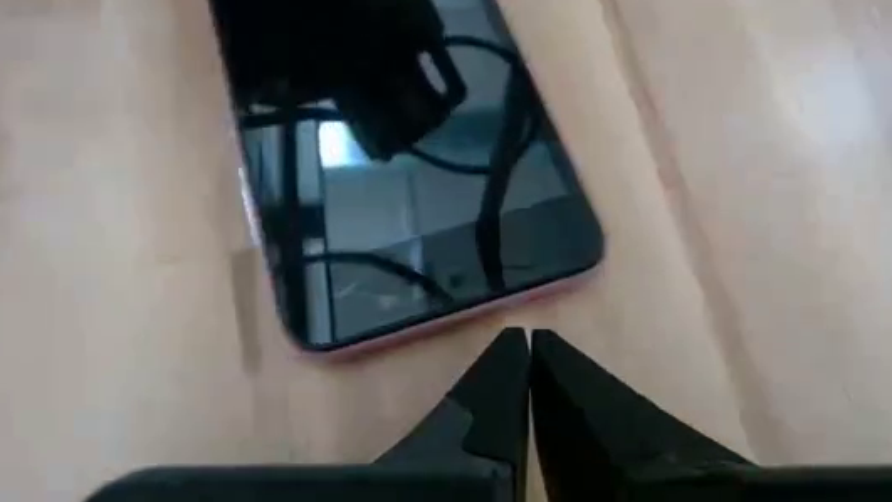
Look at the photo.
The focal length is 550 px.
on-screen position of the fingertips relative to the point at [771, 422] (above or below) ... above
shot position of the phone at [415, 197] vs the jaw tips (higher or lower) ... higher
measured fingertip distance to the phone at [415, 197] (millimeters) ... 41
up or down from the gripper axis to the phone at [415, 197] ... up
